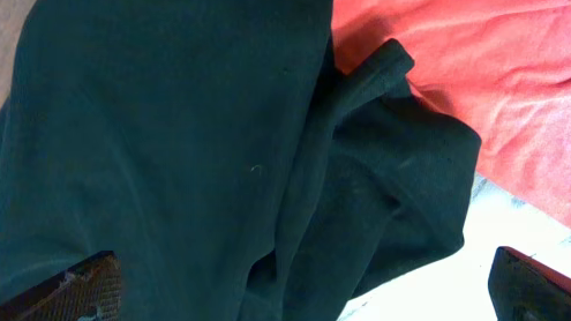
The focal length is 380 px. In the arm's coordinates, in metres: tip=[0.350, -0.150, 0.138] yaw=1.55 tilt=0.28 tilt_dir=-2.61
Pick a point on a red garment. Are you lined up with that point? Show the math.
Red garment: pixel (530, 21)
Where the gripper would land: (336, 162)
Gap right in the image ≈ 0.102 m
Gap up in the image ≈ 0.080 m
Image right, in the arm's axes = (cos(yaw), sin(yaw)) = (cos(1.55), sin(1.55)) = (0.021, 1.000)
Image up, in the arm's axes = (-sin(yaw), cos(yaw)) = (-1.000, 0.021)
Move = gap right · image right + gap up · image up = 0.102 · (0.021, 1.000) + 0.080 · (-1.000, 0.021) = (-0.078, 0.104) m
Goal = tip + move = (0.350, -0.150) + (-0.078, 0.104) = (0.272, -0.046) m
Distance to move = √((-0.078)² + 0.104²) = 0.130 m
Lined up (within 0.02 m)? 0.130 ≥ 0.02, so no
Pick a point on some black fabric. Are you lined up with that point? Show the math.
Black fabric: pixel (320, 185)
Where the gripper would land: (336, 162)
Gap right in the image ≈ -0.009 m
Gap up in the image ≈ -0.013 m
Image right, in the arm's axes = (cos(yaw), sin(yaw)) = (cos(1.55), sin(1.55)) = (0.021, 1.000)
Image up, in the arm's axes = (-sin(yaw), cos(yaw)) = (-1.000, 0.021)
Move = gap right · image right + gap up · image up = -0.009 · (0.021, 1.000) + (-0.013) · (-1.000, 0.021) = (0.013, -0.009) m
Goal = tip + move = (0.350, -0.150) + (0.013, -0.009) = (0.363, -0.159) m
Distance to move = √(0.013² + (-0.009)²) = 0.016 m
Lined up (within 0.02 m)? 0.016 < 0.02, so yes
